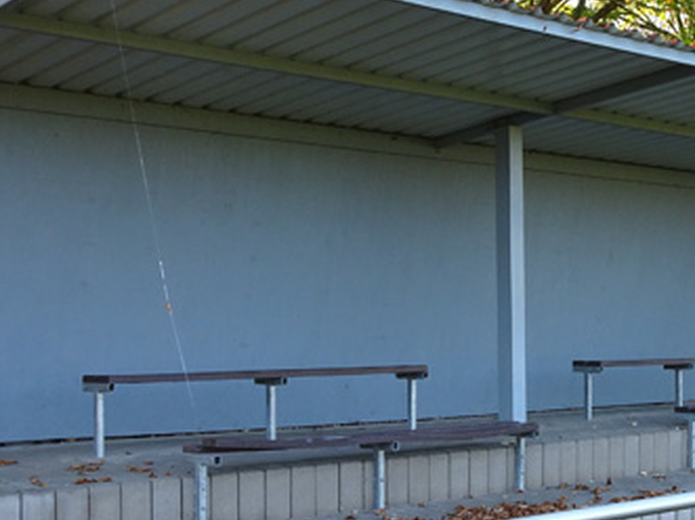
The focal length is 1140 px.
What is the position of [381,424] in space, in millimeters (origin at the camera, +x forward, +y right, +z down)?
(9631, 284, 1382)

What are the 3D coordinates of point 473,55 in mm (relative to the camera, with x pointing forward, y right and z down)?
(7424, 816, -1307)

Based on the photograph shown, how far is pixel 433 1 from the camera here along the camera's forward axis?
20.4 feet

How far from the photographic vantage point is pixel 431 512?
6.91 metres

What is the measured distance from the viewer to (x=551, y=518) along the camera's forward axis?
3.16m

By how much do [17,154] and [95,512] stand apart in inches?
127

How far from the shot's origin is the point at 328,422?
31.1ft

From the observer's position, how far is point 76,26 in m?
6.92

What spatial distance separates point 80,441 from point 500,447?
2949 millimetres

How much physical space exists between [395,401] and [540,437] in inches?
75.2

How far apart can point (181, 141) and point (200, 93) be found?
21.5 inches

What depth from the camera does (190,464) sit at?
7009mm

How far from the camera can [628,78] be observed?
313 inches

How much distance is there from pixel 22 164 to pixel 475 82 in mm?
3150

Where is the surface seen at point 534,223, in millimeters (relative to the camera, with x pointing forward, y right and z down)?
(10674, 1749, -353)

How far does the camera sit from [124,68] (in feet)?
26.5

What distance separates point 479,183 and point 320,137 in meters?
1.66

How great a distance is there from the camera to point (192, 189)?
9091 mm
